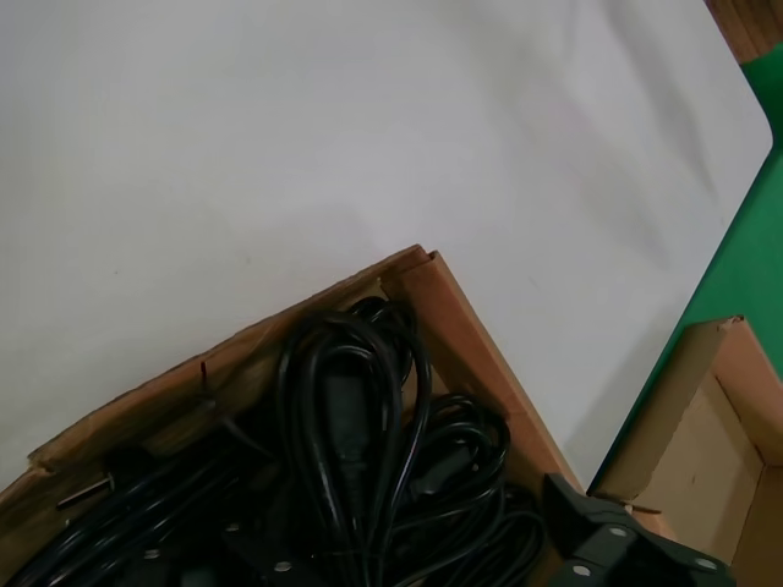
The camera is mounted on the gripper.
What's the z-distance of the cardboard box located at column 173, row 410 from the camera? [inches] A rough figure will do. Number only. 8
